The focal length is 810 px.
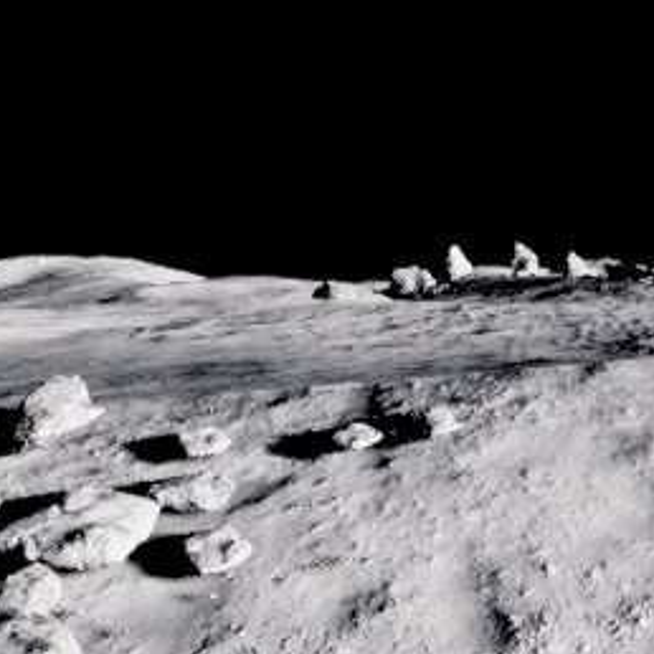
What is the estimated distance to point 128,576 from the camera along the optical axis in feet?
22.0

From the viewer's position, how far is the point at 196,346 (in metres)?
20.8

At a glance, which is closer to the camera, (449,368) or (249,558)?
(249,558)

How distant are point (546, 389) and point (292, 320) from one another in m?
17.8

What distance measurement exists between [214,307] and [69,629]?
2446cm

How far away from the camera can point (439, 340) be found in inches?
868

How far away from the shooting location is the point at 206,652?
573 cm

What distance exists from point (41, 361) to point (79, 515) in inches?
420

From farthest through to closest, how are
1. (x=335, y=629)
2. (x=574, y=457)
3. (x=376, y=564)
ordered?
(x=574, y=457) → (x=376, y=564) → (x=335, y=629)

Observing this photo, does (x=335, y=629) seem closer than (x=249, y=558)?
Yes

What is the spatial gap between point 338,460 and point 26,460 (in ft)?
10.0

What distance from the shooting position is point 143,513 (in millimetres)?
7043

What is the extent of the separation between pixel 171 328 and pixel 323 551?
63.0 ft

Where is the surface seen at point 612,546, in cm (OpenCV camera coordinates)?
(245, 190, 656)

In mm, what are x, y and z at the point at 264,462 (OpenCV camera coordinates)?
(-564, 1418, 8462)

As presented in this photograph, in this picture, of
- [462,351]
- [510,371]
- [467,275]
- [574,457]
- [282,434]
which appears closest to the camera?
[574,457]

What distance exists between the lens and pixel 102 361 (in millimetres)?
16923

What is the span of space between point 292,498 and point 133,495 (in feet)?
4.56

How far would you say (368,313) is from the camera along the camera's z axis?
2877 cm

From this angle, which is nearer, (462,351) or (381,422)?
(381,422)

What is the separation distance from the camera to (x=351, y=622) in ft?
19.3

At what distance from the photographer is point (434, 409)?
8687mm

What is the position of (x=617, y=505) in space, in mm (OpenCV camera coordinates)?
(2739, 1706, 7202)
